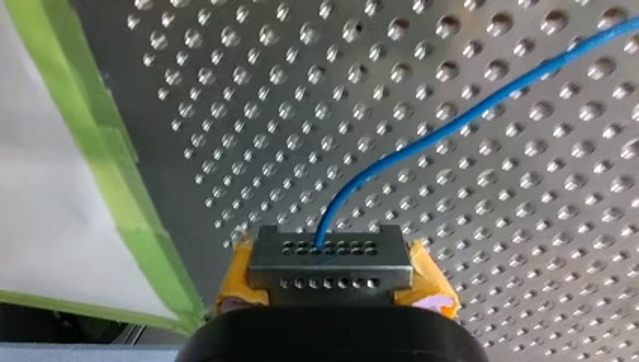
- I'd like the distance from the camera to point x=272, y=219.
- The camera is 29.9 cm from point x=272, y=219.
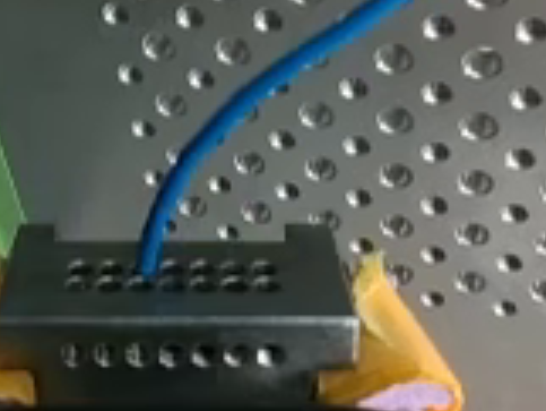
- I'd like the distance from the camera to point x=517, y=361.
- The camera is 33.0 cm from point x=517, y=361.
